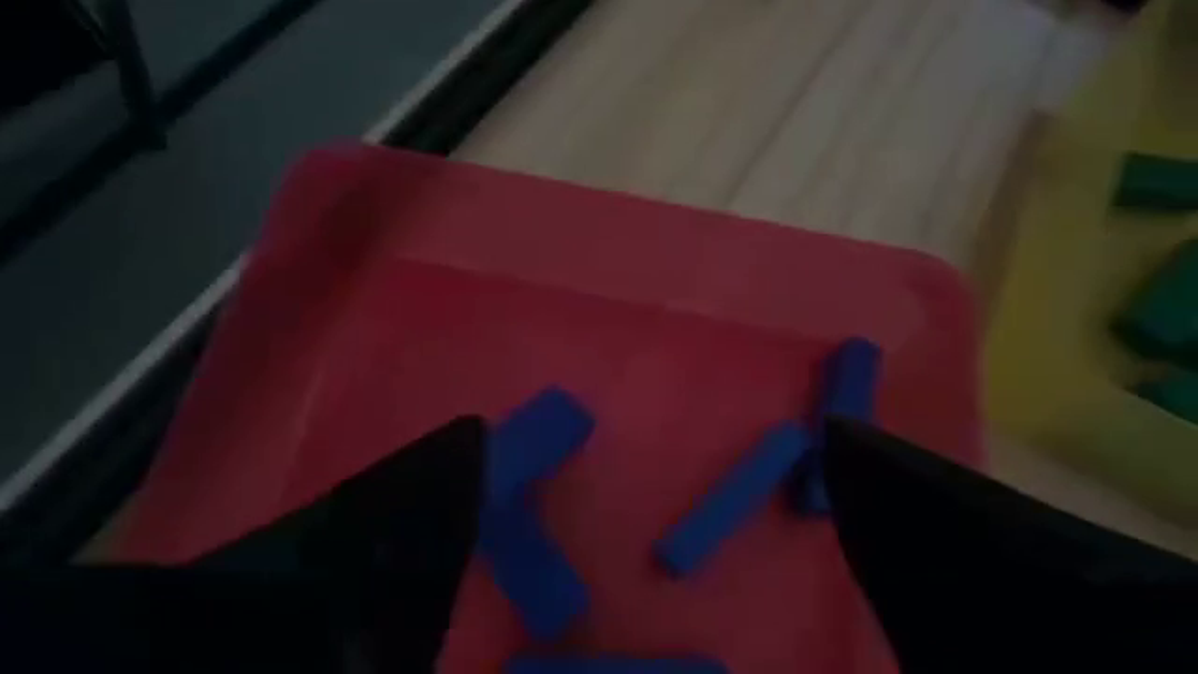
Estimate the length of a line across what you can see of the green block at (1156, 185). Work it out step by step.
Real span ≈ 2.8 cm
Edges: (1155, 208), (1159, 158)
Span in the image = sqrt((1159 - 1155)^2 + (208 - 158)^2) = 50 px
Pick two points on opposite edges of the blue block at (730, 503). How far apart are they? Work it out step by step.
Real span ≈ 7.5 cm
Edges: (666, 567), (803, 431)
Span in the image = sqrt((803 - 666)^2 + (567 - 431)^2) = 193 px
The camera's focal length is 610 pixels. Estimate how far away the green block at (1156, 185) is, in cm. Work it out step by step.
Distance from the camera = focal length * real span / span in the image = 610 * 2.8 / 50 = 34.2 cm
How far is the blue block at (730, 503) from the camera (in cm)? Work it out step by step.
Distance from the camera = focal length * real span / span in the image = 610 * 7.5 / 193 = 23.7 cm
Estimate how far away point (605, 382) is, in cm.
26.4
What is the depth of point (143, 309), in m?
1.241
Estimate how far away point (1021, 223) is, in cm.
31.4
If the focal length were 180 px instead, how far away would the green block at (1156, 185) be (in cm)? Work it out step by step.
Distance from the camera = focal length * real span / span in the image = 180 * 2.8 / 50 = 10.1 cm
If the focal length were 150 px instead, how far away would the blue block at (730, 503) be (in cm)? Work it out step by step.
Distance from the camera = focal length * real span / span in the image = 150 * 7.5 / 193 = 5.8 cm
